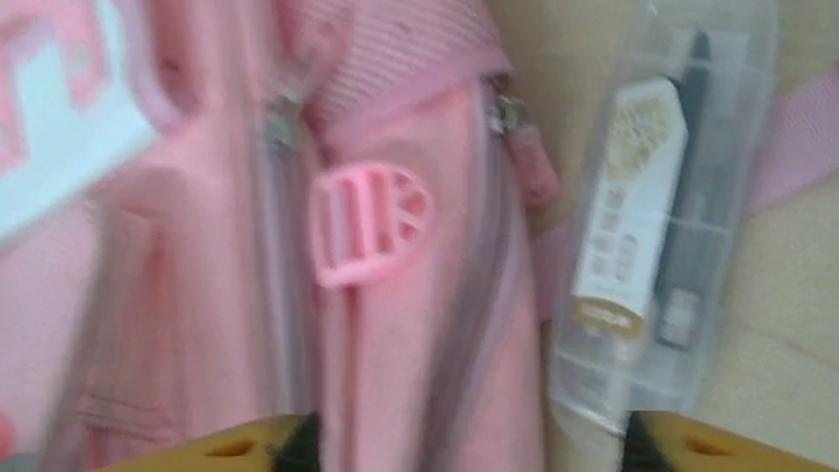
> Along the tool's pointing axis, how far past the tip is the bag seen at (132, 72)?
1. 0.138 m 2. 0.065 m
1
> how far is the bag seen at (132, 72) off the gripper centerline, left or right?
1. 0.106 m left 2. 0.106 m right
1
> in the cam frame, jaws up or down toward the bag seen at (132, 72)
1. up 2. down
1
